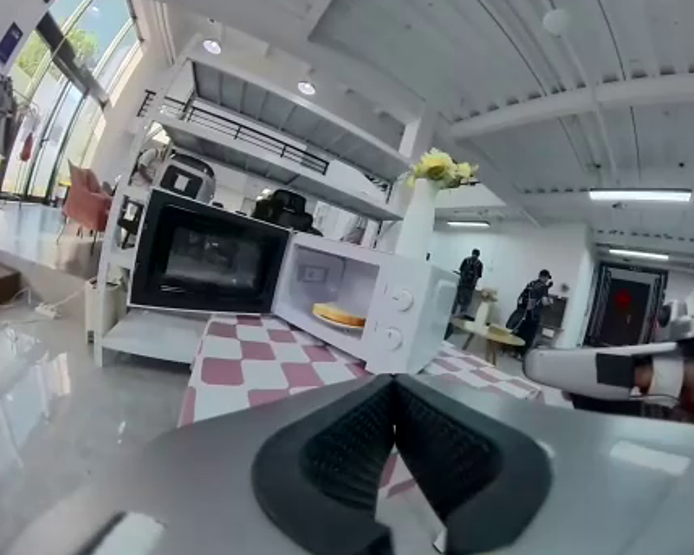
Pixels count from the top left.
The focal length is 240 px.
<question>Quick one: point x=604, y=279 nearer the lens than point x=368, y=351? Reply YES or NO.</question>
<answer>NO</answer>
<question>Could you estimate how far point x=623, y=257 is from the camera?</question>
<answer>Roughly 3.05 m.</answer>
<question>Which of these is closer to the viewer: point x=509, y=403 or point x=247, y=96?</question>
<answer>Point x=509, y=403 is closer.</answer>
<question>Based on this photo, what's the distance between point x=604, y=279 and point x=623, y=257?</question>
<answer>roughly 0.68 m</answer>
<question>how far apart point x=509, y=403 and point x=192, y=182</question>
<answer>1.63 m or so.</answer>
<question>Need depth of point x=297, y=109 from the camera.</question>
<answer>It's about 1.41 m away.</answer>
